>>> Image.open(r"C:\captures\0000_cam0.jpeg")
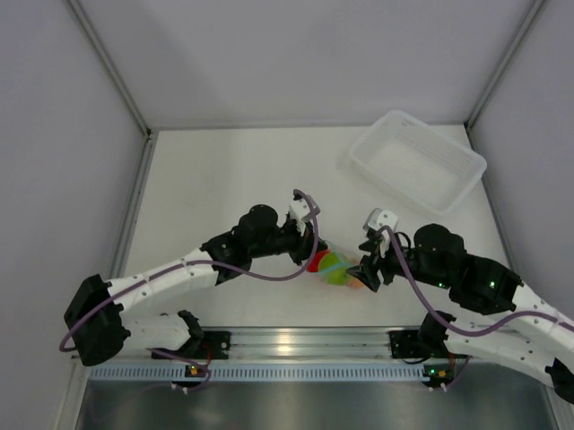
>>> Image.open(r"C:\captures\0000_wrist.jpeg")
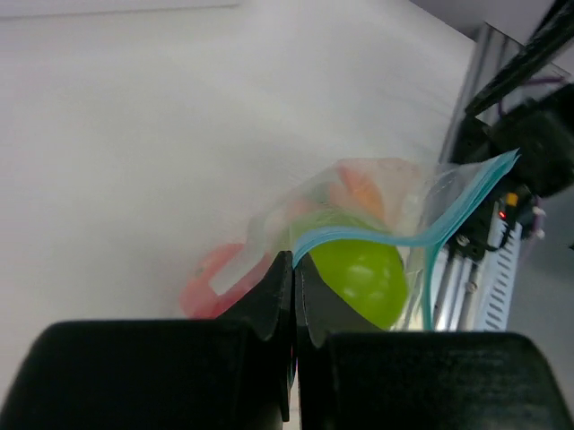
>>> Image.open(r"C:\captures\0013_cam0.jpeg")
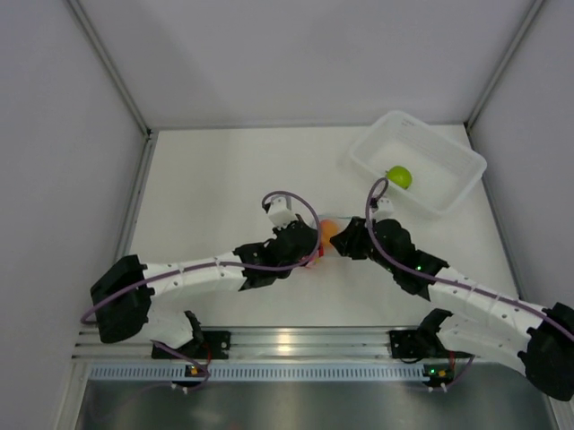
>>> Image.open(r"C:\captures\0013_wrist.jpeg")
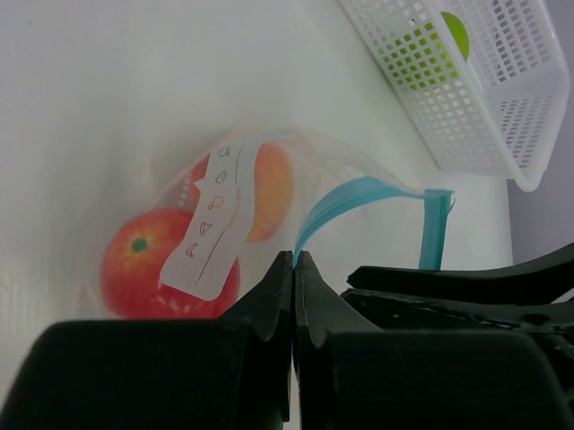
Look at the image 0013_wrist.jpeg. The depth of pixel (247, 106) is 31 centimeters.
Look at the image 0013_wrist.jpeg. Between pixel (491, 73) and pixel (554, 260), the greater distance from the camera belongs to pixel (491, 73).
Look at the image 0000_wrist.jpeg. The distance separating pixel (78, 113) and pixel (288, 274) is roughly 33 centimeters.
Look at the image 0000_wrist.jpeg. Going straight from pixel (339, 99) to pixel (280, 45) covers 10 centimeters.
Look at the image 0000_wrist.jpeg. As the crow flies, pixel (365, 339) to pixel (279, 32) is 48 centimeters.
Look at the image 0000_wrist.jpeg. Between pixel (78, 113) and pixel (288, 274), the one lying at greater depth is pixel (78, 113).
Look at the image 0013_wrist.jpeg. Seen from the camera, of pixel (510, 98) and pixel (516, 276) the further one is pixel (510, 98).
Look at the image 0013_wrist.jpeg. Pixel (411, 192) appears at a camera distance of 40 centimeters.
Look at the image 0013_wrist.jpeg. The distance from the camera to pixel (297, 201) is 32 centimeters.
